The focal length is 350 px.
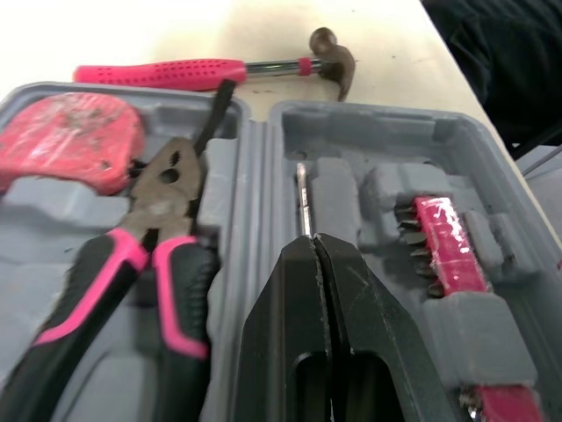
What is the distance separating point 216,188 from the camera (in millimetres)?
145

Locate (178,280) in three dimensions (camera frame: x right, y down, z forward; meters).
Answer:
(-0.035, 0.023, 0.114)

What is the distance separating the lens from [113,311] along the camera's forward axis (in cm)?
11.8

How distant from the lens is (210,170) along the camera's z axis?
0.15 m

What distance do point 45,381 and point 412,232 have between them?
0.446 feet

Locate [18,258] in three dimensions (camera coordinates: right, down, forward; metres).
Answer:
(-0.101, 0.018, 0.130)

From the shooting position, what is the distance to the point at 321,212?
0.14 meters

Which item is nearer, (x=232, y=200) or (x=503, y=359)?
(x=503, y=359)

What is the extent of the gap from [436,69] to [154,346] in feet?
0.84

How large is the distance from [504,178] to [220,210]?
130mm

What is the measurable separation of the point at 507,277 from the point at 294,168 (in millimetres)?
100

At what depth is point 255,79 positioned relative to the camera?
230 mm

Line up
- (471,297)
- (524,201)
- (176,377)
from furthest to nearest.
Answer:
(524,201), (471,297), (176,377)

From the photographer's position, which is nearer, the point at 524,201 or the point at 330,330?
the point at 330,330

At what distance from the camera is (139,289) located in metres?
0.12

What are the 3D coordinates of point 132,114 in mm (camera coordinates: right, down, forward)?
(-72, -47, 164)

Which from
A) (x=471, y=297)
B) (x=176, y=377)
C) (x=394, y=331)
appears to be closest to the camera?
(x=394, y=331)

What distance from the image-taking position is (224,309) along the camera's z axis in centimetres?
11.1

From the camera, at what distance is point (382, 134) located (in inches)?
7.33

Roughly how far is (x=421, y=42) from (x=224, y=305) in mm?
270

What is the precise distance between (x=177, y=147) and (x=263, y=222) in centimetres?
5.9

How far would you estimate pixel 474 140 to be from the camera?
0.18 metres

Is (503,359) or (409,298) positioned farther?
(409,298)
